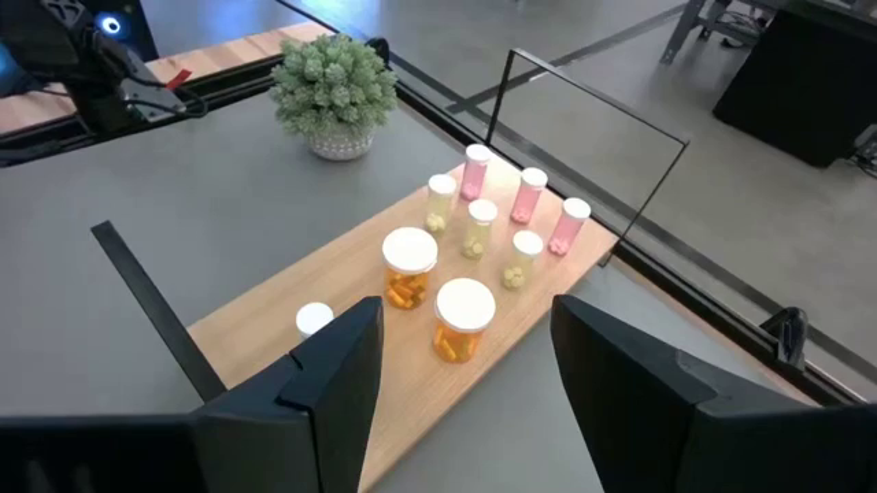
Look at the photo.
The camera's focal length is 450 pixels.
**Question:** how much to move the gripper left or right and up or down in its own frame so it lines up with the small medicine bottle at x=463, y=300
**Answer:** 0.9cm right, 10.1cm down

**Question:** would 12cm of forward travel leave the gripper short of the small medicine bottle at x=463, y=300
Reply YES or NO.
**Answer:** YES

